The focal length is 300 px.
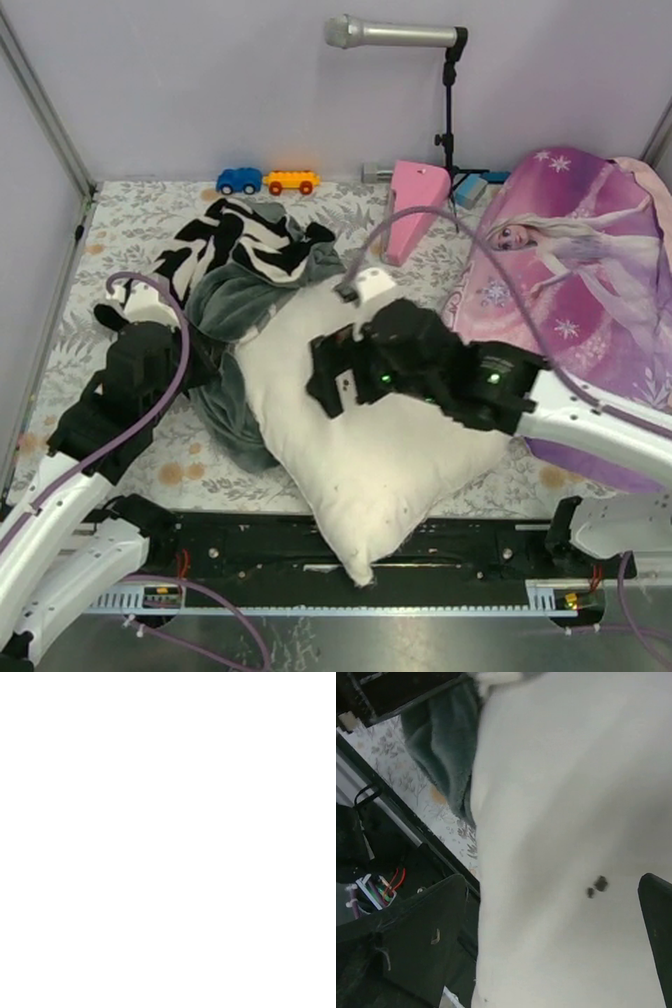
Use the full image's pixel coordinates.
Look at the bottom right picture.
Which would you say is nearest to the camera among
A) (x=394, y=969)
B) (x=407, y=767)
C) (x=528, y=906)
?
(x=394, y=969)

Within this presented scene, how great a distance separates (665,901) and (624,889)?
0.243 feet

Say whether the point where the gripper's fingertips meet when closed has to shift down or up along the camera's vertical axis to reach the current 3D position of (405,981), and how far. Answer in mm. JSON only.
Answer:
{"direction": "down", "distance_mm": 23}

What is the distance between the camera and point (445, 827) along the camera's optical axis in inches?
18.20

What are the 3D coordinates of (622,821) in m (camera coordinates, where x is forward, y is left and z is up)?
(0.180, -0.073, 0.011)

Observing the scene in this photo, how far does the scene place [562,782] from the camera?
0.195 m

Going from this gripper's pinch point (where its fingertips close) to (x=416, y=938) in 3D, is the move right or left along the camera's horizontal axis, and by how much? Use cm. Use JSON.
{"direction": "left", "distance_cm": 5.0}

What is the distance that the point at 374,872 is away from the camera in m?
0.456

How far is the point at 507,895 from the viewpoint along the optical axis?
0.219m

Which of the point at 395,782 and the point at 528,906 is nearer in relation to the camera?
the point at 528,906

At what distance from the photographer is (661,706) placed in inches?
6.70

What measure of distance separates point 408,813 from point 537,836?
1.105ft

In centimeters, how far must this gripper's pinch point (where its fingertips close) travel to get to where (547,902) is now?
5.7

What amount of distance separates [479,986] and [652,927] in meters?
0.167

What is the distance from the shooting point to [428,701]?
0.768 ft

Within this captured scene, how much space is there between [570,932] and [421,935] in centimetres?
11.0

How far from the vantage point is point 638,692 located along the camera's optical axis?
0.172 m

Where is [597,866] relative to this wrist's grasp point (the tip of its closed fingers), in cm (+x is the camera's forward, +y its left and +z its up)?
(3.8, -3.7, 0.2)

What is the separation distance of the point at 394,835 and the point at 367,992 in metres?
0.431

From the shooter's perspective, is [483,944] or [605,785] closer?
[605,785]

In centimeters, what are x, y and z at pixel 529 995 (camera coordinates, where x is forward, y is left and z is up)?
(20.5, -1.7, -10.6)

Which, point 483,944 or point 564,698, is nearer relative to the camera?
point 564,698

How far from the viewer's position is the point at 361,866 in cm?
40.0

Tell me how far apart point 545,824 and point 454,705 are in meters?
0.115

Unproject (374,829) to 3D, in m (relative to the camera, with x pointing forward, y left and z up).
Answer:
(0.505, 0.198, 0.016)

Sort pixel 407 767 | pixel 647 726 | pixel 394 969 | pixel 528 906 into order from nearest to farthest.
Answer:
pixel 394 969 < pixel 647 726 < pixel 528 906 < pixel 407 767

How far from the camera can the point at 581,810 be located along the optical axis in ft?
0.620
